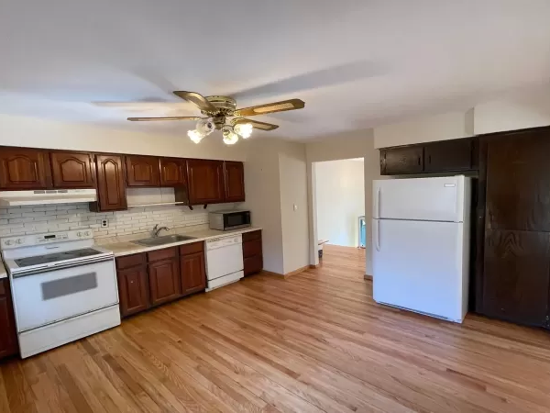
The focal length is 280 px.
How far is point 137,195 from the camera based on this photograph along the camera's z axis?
3.81 metres

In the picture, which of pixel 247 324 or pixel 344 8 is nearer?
pixel 344 8

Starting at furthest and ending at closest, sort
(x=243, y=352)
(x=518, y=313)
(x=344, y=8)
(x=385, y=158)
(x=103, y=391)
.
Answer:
(x=385, y=158), (x=518, y=313), (x=243, y=352), (x=103, y=391), (x=344, y=8)

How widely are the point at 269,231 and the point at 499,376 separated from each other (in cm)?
317

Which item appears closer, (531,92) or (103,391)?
(103,391)

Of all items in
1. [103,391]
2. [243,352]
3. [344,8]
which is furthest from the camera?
[243,352]

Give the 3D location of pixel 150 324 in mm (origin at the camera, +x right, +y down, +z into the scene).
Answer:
(-1438, 1354, 3109)

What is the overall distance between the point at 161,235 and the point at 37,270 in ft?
5.72

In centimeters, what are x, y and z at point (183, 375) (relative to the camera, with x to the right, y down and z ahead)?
(-76, 140, 227)

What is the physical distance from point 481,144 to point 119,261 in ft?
13.5

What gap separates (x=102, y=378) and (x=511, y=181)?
164 inches

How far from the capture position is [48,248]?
116 inches

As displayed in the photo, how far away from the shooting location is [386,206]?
3.42m

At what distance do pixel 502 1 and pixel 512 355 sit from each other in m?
2.72

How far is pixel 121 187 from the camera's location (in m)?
3.35

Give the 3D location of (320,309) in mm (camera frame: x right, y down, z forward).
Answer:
(536, 1259, 3486)

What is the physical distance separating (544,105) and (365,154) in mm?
1917

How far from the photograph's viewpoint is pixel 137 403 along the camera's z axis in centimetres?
196

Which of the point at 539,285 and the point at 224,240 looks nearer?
the point at 539,285

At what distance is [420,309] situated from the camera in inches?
130

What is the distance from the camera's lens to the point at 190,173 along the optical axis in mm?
4105

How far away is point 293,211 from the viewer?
4831 mm

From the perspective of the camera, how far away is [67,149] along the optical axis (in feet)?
9.48
